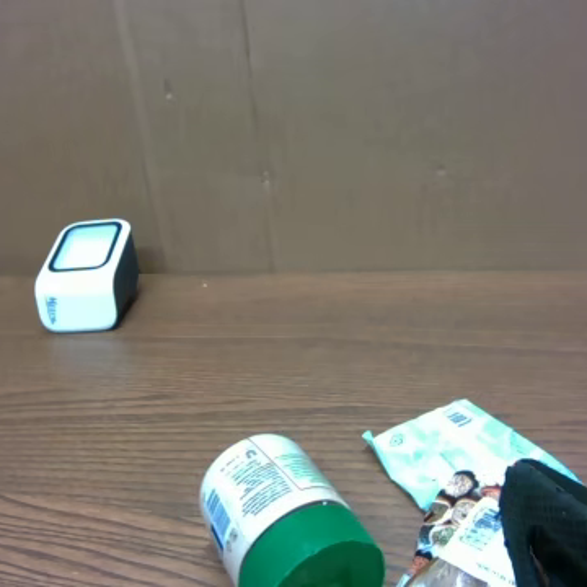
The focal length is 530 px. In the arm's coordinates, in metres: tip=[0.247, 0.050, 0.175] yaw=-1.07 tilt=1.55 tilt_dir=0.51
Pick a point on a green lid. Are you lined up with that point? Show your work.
Green lid: at (315, 550)
Spot straight below the gripper: below the image
Gap right in the image ~ 0.012 m
Gap up in the image ~ 0.081 m
Image right, in the arm's axes = (cos(yaw), sin(yaw)) = (cos(-1.07), sin(-1.07)) = (0.480, -0.877)
Image up, in the arm's axes = (-sin(yaw), cos(yaw)) = (0.877, 0.480)
Move = gap right * image right + gap up * image up = 0.012 * (0.480, -0.877) + 0.081 * (0.877, 0.480) = (0.077, 0.028) m
Target = tip + move = (0.247, 0.050) + (0.077, 0.028) = (0.324, 0.078) m
Length of the move = sqrt(0.077**2 + 0.028**2) = 0.082 m
Lined up (within 0.02 m)? 0.082 >= 0.02, so no
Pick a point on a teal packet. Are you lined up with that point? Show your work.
Teal packet: at (460, 449)
Spot straight below the gripper: below the image
Gap right in the image ~ 0.106 m
Gap up in the image ~ 0.178 m
Image right, in the arm's axes = (cos(yaw), sin(yaw)) = (cos(-1.07), sin(-1.07)) = (0.480, -0.877)
Image up, in the arm's axes = (-sin(yaw), cos(yaw)) = (0.877, 0.480)
Move = gap right * image right + gap up * image up = 0.106 * (0.480, -0.877) + 0.178 * (0.877, 0.480) = (0.207, -0.008) m
Target = tip + move = (0.247, 0.050) + (0.207, -0.008) = (0.454, 0.042) m
Length of the move = sqrt(0.207**2 + (-0.008)**2) = 0.207 m
Lined up (within 0.02 m)? 0.207 >= 0.02, so no
